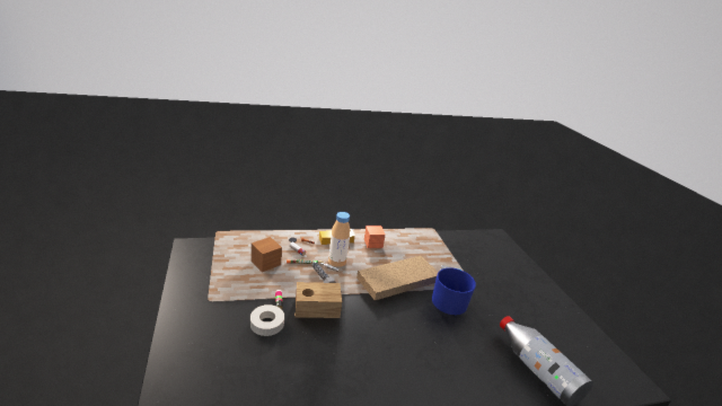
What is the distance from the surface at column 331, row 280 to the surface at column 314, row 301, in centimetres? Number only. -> 10.2
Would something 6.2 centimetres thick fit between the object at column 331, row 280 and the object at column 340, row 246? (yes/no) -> no
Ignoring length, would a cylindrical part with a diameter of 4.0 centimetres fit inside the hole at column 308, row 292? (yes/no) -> no
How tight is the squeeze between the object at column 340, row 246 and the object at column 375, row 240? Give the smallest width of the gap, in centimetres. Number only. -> 8.5
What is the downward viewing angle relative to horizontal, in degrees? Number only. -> 28
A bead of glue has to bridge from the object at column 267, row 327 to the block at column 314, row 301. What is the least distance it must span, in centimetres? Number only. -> 2.5
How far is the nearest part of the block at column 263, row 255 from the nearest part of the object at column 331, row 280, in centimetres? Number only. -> 7.4
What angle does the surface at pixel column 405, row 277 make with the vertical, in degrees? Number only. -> 88
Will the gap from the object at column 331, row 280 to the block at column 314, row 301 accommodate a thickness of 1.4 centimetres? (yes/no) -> yes
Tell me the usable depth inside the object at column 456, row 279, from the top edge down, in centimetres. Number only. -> 6.4
